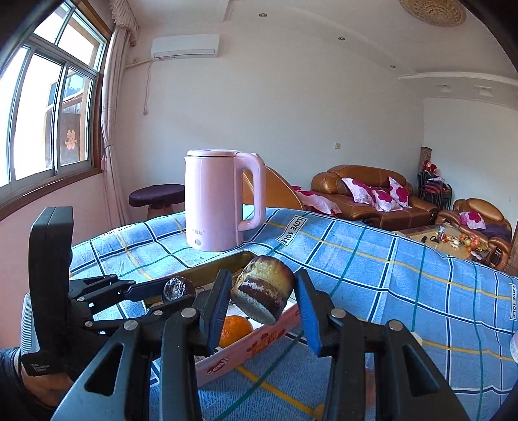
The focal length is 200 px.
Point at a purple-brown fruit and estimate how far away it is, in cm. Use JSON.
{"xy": [261, 291], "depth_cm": 9.7}
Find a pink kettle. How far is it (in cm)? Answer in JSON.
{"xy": [214, 224], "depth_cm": 41.0}
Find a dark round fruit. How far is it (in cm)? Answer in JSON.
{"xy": [178, 287], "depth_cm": 18.4}
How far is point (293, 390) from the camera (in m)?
0.15
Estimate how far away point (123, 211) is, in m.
1.75
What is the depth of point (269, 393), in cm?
14.8
